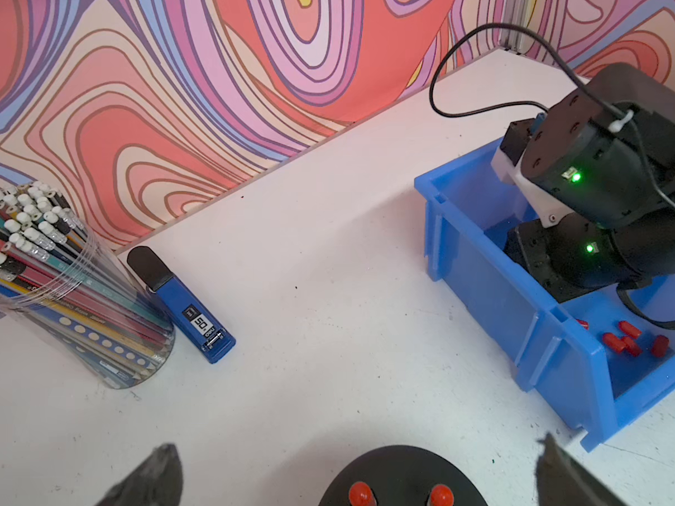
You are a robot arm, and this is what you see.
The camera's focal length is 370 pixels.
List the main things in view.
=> pencils in a clear container, blue and black stapler-like object, blue bin, small red pieces, black robotic device with cables, black round object with red pegs, patterned wall, white table
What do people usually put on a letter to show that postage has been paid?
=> a stamp
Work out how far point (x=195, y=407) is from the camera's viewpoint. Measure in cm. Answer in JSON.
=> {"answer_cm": 37.2}
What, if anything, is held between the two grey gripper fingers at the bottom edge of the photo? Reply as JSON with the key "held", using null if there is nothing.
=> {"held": null}
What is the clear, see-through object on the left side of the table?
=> a container full of pencils
